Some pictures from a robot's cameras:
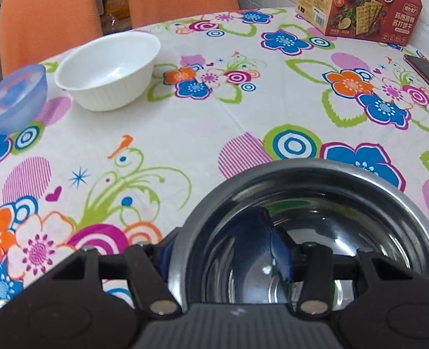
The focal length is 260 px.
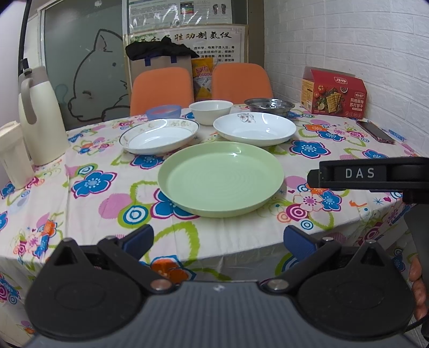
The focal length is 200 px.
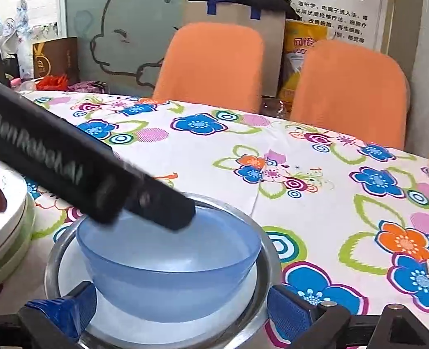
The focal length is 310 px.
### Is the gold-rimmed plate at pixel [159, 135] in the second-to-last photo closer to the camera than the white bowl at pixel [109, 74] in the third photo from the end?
no

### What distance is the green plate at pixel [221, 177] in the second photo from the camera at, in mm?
approximately 296mm

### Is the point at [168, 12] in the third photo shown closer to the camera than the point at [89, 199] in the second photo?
no

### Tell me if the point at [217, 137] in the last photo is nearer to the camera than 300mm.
no

